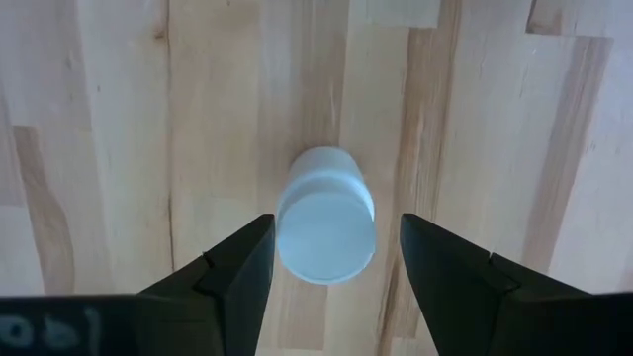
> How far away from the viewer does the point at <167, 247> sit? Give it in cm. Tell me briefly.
The camera sees the point at <167, 247> at a depth of 19.1 centimetres.
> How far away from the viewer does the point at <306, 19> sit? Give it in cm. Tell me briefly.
The camera sees the point at <306, 19> at a depth of 15.5 centimetres.
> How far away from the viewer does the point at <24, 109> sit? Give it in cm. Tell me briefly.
The camera sees the point at <24, 109> at a depth of 16.9 centimetres.
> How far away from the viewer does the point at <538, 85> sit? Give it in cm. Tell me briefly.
The camera sees the point at <538, 85> at a depth of 16.1 centimetres.
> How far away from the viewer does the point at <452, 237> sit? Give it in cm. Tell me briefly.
The camera sees the point at <452, 237> at a depth of 8.6 centimetres.
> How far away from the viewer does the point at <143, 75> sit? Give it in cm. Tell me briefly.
The camera sees the point at <143, 75> at a depth of 16.4 centimetres.
